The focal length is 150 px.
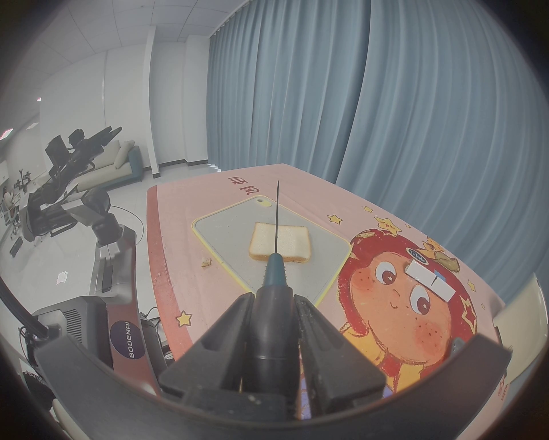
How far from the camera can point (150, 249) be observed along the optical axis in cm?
20.3

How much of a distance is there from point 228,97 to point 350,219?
239.2cm

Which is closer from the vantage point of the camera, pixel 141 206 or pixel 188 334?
pixel 188 334

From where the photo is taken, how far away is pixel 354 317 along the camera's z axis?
15.5cm

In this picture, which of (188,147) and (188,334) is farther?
(188,147)

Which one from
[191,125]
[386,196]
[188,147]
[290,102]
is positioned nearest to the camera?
[386,196]

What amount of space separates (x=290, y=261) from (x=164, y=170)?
3516 mm

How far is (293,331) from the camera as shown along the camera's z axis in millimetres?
59

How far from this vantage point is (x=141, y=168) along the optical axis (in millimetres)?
2270

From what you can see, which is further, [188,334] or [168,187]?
[168,187]

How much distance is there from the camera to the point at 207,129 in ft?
8.467

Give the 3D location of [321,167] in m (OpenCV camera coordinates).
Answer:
(0.366, -0.401, 1.079)

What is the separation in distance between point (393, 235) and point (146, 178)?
344.9cm

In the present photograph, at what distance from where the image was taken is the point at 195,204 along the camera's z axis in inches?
12.87

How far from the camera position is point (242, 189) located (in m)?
0.419

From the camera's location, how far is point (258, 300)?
0.230 feet

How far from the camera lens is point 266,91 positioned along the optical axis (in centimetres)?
121.4

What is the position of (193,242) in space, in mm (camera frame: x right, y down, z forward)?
(-137, 39, 232)

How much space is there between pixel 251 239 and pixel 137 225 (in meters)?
1.747

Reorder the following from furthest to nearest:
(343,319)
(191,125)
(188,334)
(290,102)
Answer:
(191,125) > (290,102) > (343,319) > (188,334)

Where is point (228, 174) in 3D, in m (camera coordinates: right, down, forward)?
(-0.164, -0.161, 0.509)

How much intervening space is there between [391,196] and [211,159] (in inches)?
121.24

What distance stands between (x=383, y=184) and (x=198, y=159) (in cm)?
333.3
